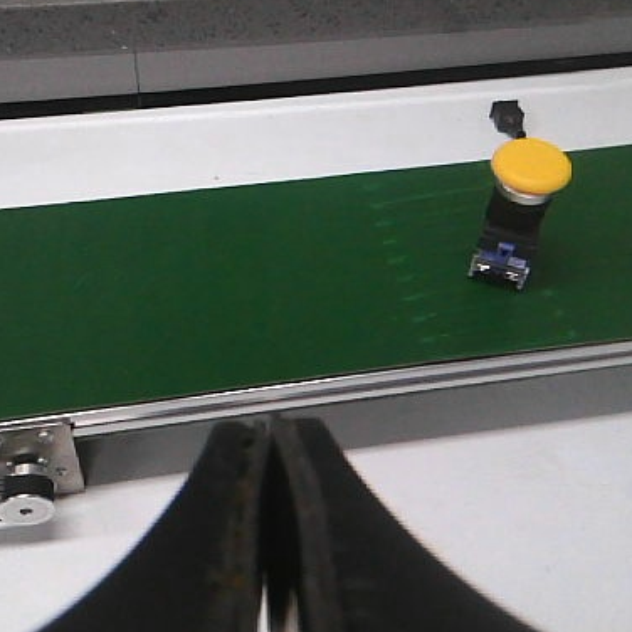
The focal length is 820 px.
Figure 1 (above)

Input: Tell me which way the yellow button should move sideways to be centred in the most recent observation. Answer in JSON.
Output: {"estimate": "left"}
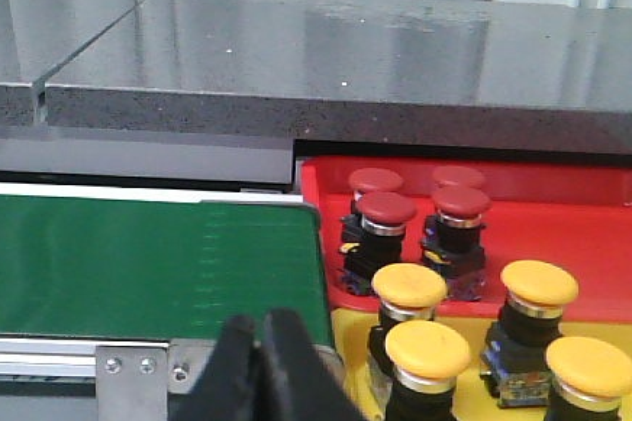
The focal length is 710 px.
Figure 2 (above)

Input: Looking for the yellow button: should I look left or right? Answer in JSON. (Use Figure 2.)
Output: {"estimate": "right"}
